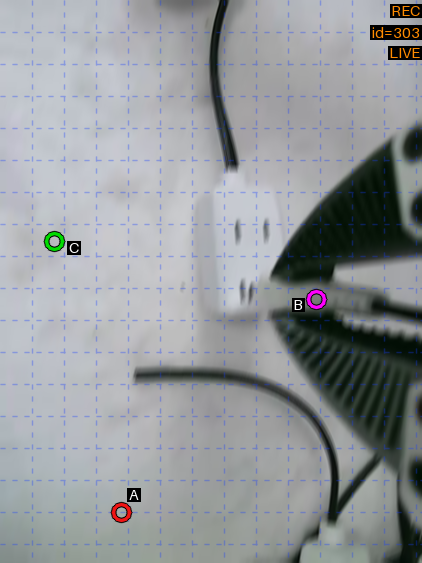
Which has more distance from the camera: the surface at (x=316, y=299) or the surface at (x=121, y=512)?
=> surface at (x=121, y=512)
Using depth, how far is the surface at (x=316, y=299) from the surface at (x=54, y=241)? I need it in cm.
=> 8.4
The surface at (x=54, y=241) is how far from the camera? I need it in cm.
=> 12.6
